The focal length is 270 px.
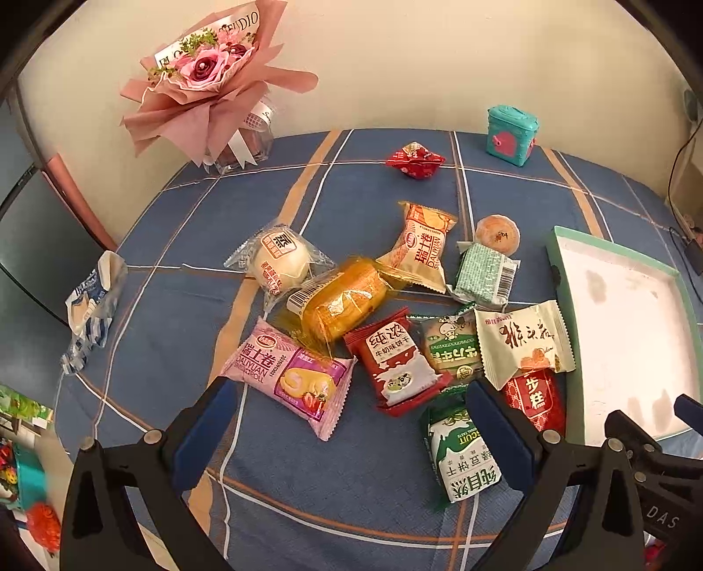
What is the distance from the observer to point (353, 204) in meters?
0.321

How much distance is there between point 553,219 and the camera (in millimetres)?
266

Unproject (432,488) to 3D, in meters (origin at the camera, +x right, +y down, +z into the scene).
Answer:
(0.059, 0.135, 0.155)

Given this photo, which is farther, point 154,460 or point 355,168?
point 355,168

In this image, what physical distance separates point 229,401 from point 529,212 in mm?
364

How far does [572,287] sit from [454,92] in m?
0.425

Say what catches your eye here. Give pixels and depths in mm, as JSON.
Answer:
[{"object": "bouquet", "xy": [206, 92], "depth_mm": 258}, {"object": "heaped snack packets", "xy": [395, 316], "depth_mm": 220}]

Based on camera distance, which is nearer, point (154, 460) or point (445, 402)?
point (154, 460)

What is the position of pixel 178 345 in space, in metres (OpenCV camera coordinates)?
(-0.189, 0.048, 0.250)

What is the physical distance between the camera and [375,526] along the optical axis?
0.472ft

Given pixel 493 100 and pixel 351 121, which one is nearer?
pixel 493 100

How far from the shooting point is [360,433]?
0.187 metres

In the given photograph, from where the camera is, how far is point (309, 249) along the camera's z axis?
246 millimetres

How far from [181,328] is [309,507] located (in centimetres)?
22.8

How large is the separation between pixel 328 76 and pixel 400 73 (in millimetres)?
142

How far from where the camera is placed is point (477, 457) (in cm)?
14.3

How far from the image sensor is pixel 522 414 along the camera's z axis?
0.073 m

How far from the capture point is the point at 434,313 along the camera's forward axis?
0.759 feet
